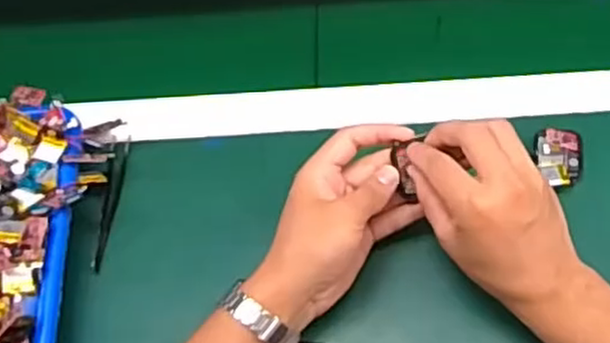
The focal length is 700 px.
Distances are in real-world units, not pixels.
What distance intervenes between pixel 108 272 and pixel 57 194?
0.067 m

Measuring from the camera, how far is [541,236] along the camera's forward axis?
0.412 meters

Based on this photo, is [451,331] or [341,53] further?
[341,53]

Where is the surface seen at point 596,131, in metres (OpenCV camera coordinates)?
(0.233, -0.033, 0.536)

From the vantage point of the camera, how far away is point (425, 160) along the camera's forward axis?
1.445ft

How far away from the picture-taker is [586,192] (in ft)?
1.698

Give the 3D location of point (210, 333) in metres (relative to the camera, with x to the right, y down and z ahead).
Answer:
(-0.057, 0.100, 0.444)

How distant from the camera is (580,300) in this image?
1.344 feet

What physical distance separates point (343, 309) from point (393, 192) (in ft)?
0.295

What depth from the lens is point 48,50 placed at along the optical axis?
0.667 m

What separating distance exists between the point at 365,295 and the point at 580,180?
18.9 centimetres

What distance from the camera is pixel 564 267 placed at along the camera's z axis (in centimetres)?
41.9

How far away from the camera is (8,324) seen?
0.491m

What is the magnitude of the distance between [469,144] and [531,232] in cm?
6.6

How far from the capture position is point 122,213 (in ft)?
1.880

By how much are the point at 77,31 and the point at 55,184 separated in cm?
18.6

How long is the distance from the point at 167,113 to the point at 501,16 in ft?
0.980

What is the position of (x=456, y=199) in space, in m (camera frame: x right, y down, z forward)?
(0.091, 0.017, 0.412)

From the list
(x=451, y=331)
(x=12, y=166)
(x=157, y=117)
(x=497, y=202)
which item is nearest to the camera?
(x=497, y=202)

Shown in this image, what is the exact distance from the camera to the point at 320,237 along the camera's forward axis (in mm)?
448

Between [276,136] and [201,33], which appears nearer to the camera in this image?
[276,136]

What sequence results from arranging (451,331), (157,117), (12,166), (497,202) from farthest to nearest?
(157,117), (12,166), (451,331), (497,202)

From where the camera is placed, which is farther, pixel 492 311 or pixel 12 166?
pixel 12 166
